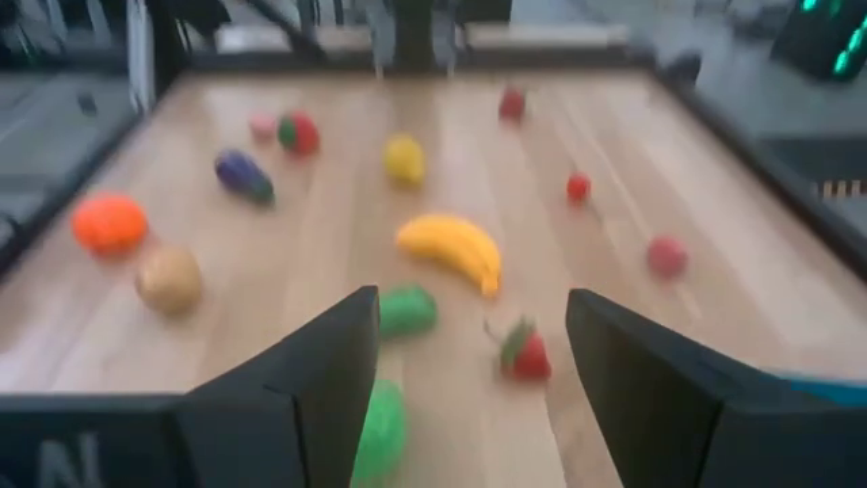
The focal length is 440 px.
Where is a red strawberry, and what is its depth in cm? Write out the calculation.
Location: (524, 363)
Edge pixels: (525, 320), (525, 378)
Size in the image = 378 - 320 = 58 px
True size ≈ 3.8 cm
Distance from the camera = focal length × true size / size in the image = 440 × 3.8 / 58 = 28.8 cm
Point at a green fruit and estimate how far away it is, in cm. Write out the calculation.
Location: (408, 304)
Edge pixels: (402, 287), (410, 332)
Size in the image = √((410 - 402)² + (332 - 287)²) = 46 px
True size ≈ 3.3 cm
Distance from the camera = focal length × true size / size in the image = 440 × 3.3 / 46 = 31.6 cm
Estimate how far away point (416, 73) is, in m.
0.670
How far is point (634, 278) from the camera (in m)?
0.367
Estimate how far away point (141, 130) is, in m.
0.542
